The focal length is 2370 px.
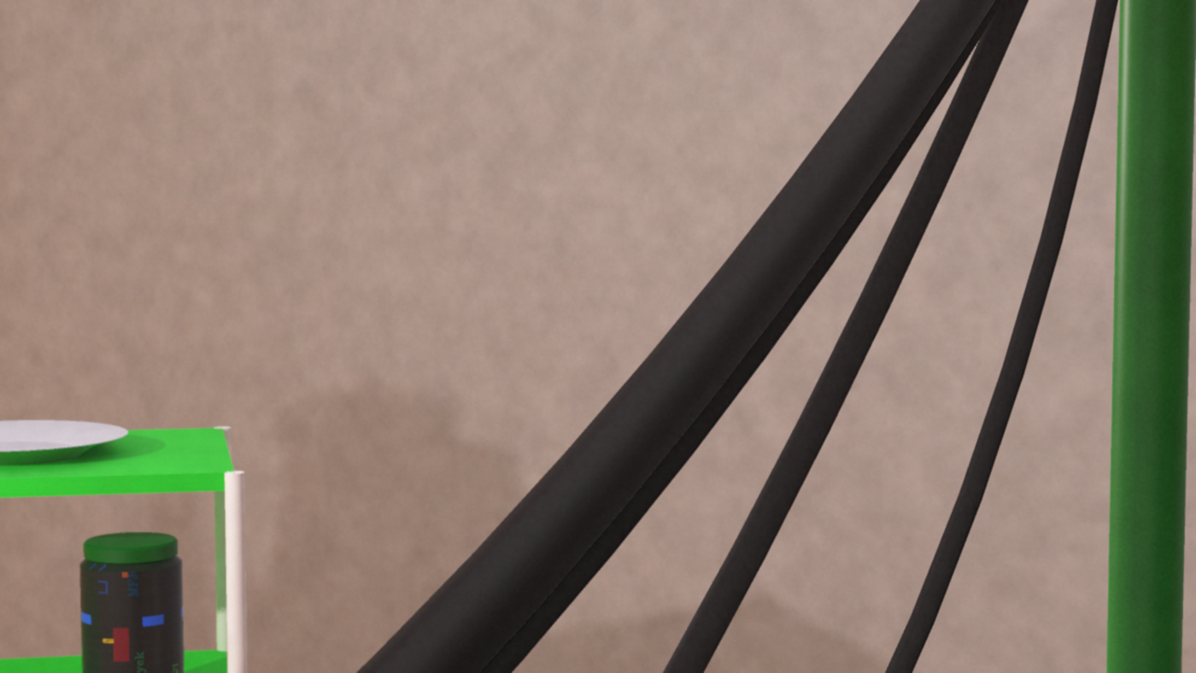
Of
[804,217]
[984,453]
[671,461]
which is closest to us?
[671,461]

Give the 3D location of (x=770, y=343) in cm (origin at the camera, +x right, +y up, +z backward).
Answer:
(2.8, -0.1, -38.6)

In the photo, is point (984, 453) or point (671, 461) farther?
point (984, 453)

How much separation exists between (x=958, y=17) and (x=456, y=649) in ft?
0.587

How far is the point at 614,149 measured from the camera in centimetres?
362.1

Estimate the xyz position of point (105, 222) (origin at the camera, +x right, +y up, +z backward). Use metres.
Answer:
(-0.880, 0.204, -4.242)

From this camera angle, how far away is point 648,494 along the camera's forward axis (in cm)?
35.7

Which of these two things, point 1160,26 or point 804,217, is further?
point 1160,26

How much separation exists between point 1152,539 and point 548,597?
0.800ft

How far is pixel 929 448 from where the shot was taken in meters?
3.362

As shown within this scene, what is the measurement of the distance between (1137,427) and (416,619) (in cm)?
26.5

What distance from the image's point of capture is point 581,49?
11.947 feet

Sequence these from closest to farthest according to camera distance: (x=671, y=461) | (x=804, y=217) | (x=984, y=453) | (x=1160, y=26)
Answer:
(x=671, y=461) < (x=804, y=217) < (x=984, y=453) < (x=1160, y=26)

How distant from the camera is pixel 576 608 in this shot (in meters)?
3.729

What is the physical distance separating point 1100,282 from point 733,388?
2.900 meters

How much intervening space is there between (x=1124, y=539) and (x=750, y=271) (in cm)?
19.7

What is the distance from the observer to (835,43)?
11.143ft

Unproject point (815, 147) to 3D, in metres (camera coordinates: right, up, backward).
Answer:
(0.038, 0.033, -0.409)

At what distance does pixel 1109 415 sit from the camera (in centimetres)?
320.8

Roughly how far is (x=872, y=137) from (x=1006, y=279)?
114.66 inches

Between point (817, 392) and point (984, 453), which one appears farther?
point (984, 453)

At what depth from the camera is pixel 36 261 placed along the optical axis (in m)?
4.350

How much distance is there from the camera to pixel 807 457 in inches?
15.80
